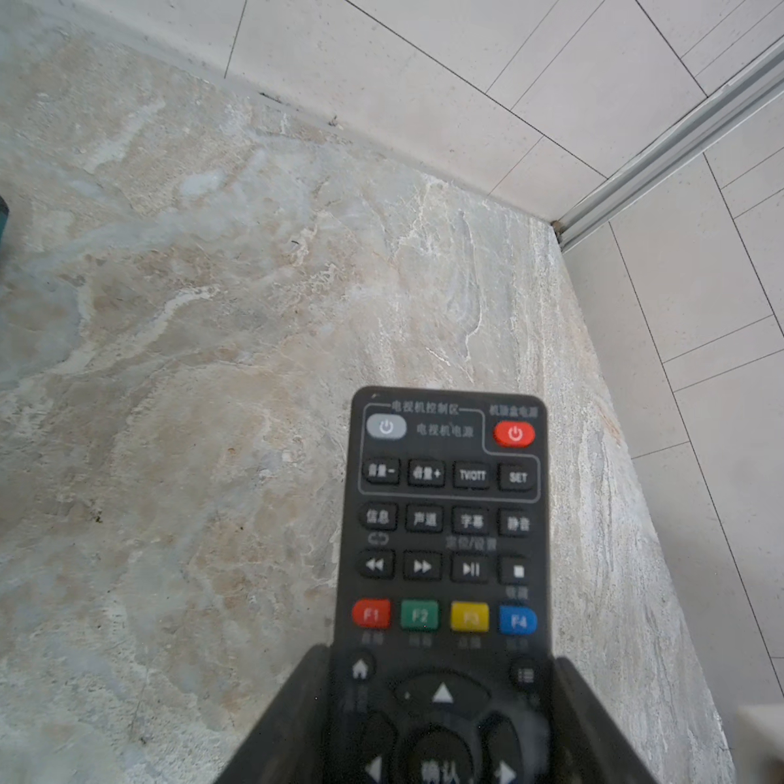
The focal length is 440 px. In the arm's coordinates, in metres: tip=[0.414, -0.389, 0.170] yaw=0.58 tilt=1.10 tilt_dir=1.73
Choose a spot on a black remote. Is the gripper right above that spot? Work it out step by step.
Black remote: pixel (439, 681)
Spot straight below the gripper: (425, 671)
Gap right in the image ~ -0.008 m (measured parallel to the ground, though from here the point appears right of the landing spot)
Gap up in the image ~ -0.002 m
Image right, in the arm's axes = (cos(yaw), sin(yaw)) = (cos(0.58), sin(0.58)) = (0.836, 0.548)
Image up, in the arm's axes = (-sin(yaw), cos(yaw)) = (-0.548, 0.836)
Move = gap right * image right + gap up * image up = -0.008 * (0.836, 0.548) + (-0.002) * (-0.548, 0.836) = (-0.006, -0.006) m
New position = tip + move = (0.414, -0.389) + (-0.006, -0.006) = (0.408, -0.395) m
Length of the move = sqrt((-0.006)**2 + (-0.006)**2) = 0.008 m
Lined up (within 0.02 m)? 0.008 < 0.02, so yes
